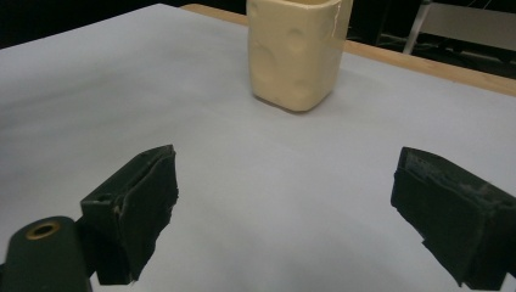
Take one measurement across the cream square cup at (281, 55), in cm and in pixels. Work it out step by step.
Actual span ~ 9.6 cm
Endpoints: (248, 55), (341, 55)
Apparent span = 341 - 248 = 93 px
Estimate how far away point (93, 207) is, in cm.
6.1
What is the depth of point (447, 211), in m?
0.071
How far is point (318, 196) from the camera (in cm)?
21.2
